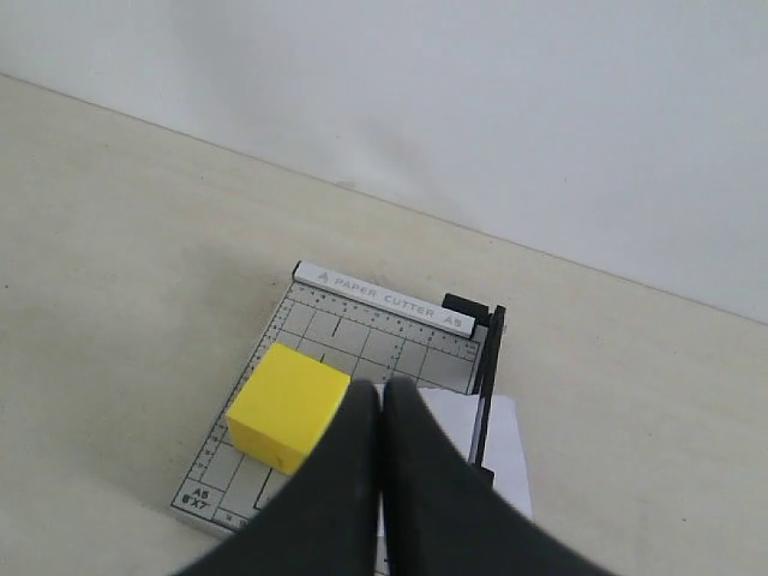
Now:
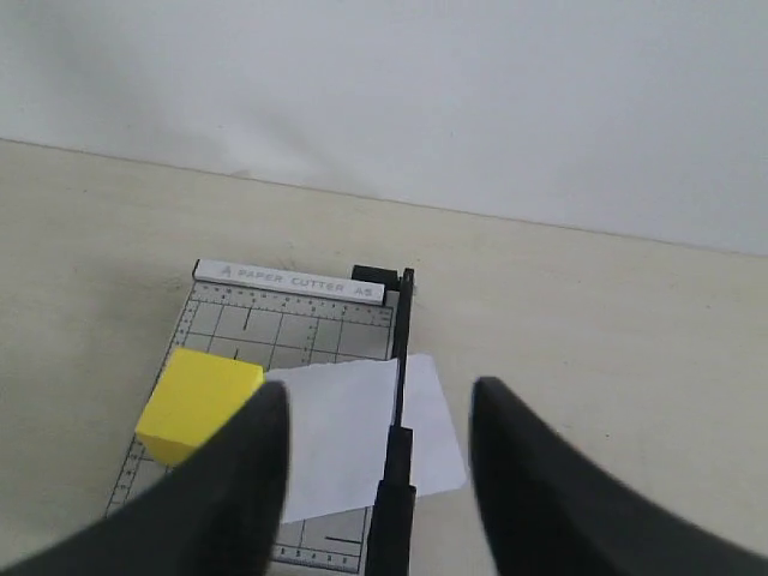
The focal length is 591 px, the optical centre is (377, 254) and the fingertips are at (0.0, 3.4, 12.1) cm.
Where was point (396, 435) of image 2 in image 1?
[477, 474]
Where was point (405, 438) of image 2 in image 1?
[486, 480]
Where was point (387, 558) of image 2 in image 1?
out of view
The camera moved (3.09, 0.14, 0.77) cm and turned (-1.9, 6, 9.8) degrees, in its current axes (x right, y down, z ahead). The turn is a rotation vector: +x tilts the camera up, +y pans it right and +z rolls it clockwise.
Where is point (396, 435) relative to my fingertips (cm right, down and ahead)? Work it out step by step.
Match in image 1: (477, 474)
Lens distortion: small
Corrected for the turn = (477, 474) rotated by (1.9, -6, -9.8) degrees = (447, 435)
Disparity in x = 447 - 396 = 51 px
Pixels from centre = 447 - 377 = 70 px
Depth = (focal length * move right - pixels from centre * move ahead) / disparity = (591 * 3.09 - 70 * 0.77) / 51 = (1826.19 - 53.9) / 51 = 1772.29 / 51 = 34.8 cm
Right of the camera = (x - centre x) * depth / focal length = (396 - 377) * 34.8 / 591 = 1.1 cm
Down from the camera = (y - centre y) * depth / focal length = (435 - 254) * 34.8 / 591 = 10.7 cm
Offset = (right, down, depth) - fingertips = (1.1, 10.7, 34.8) - (0.0, 3.4, 12.1) = (1.1, 7.3, 22.7) cm
Is that point where the fingertips would close? no
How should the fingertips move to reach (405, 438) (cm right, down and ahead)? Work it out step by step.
Match in image 1: (486, 480)
Lens distortion: small
Corrected for the turn = (486, 480) rotated by (1.9, -6, -9.8) degrees = (456, 438)
Disparity in x = 456 - 405 = 51 px
Pixels from centre = 456 - 377 = 79 px
Depth = (focal length * move right - pixels from centre * move ahead) / disparity = (591 * 3.09 - 79 * 0.77) / 51 = (1826.19 - 60.83) / 51 = 1765.36 / 51 = 34.6 cm
Right of the camera = (x - centre x) * depth / focal length = (405 - 377) * 34.6 / 591 = 1.6 cm
Down from the camera = (y - centre y) * depth / focal length = (438 - 254) * 34.6 / 591 = 10.8 cm
Offset = (right, down, depth) - fingertips = (1.6, 10.8, 34.6) - (0.0, 3.4, 12.1) = (1.6, 7.4, 22.5) cm
Is that point where the fingertips would close? no
